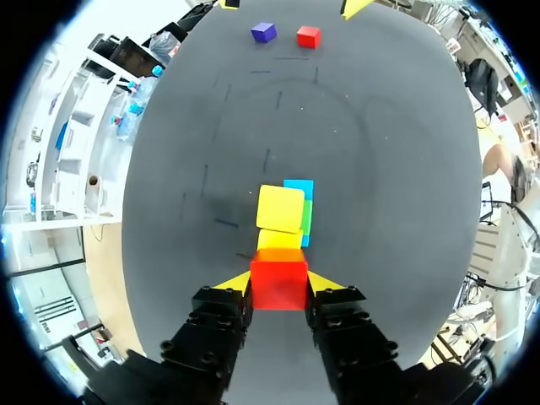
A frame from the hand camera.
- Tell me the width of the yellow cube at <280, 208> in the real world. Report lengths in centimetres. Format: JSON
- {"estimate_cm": 3.2}
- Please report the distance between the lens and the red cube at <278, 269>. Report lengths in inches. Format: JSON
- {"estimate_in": 3.7}
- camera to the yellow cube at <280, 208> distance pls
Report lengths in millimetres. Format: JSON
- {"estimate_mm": 124}
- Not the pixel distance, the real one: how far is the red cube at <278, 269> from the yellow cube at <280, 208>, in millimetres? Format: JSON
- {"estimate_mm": 45}
